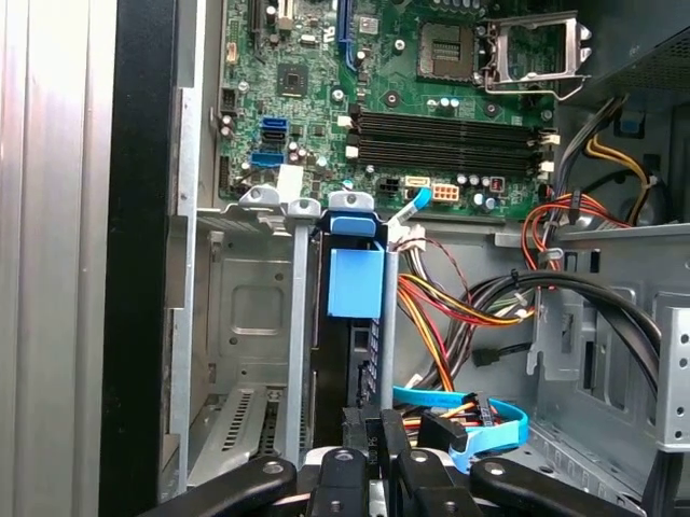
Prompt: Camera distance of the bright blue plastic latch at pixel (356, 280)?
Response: 6.4 in

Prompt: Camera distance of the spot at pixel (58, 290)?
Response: 11.9 in

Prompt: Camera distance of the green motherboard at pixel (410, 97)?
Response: 12.1 in

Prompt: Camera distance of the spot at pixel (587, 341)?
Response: 13.0 in

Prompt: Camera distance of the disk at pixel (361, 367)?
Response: 6.7 in

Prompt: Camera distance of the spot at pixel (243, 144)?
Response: 11.6 in

